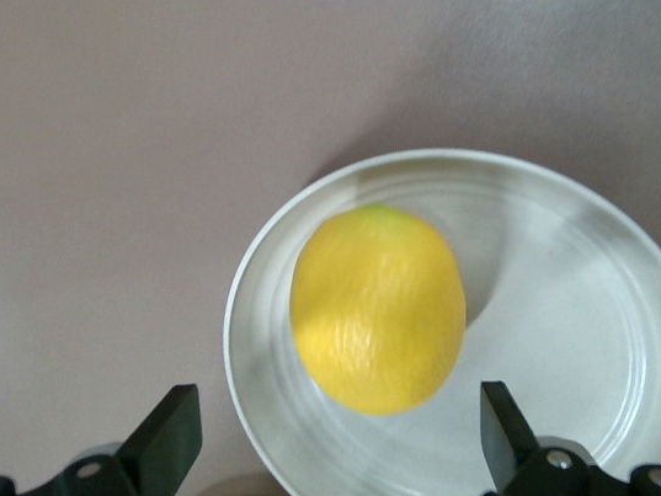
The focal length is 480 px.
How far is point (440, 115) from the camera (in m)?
0.196
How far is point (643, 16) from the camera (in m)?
0.170
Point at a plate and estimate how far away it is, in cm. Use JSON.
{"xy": [580, 326], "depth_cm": 19.2}
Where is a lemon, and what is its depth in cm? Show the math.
Pixel: (377, 307)
Edge pixels: (357, 208), (397, 412)
Size in the image = √((397 - 357)² + (412 - 208)²) = 208 px
Actual size ≈ 7.9 cm
Distance = focal length × actual size / size in the image = 480 × 7.9 / 208 = 18.2 cm
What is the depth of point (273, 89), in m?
0.211
